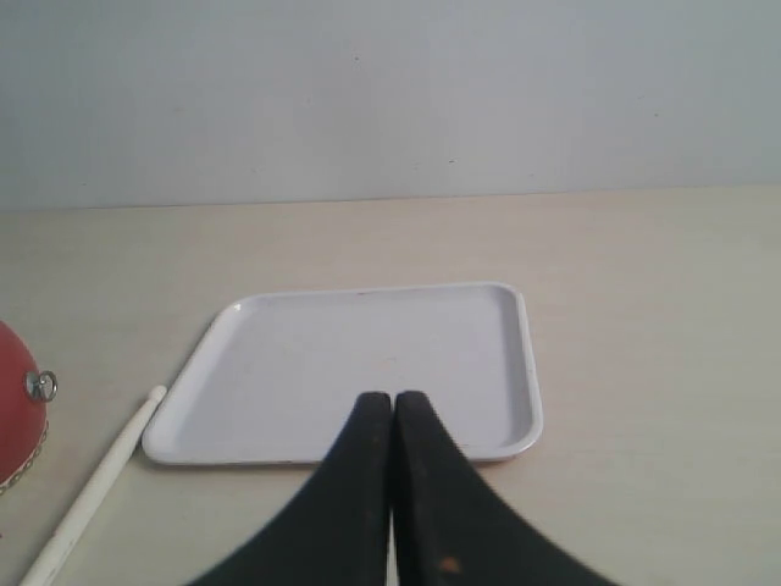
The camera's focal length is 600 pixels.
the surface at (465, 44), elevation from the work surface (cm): 16.7
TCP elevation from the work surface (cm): 19.5
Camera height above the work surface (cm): 28.3
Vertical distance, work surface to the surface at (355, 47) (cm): 17.5
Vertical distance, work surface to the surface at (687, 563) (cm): 0.0
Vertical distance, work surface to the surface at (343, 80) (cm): 14.2
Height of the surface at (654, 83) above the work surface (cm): 11.2
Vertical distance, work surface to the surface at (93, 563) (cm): 0.0
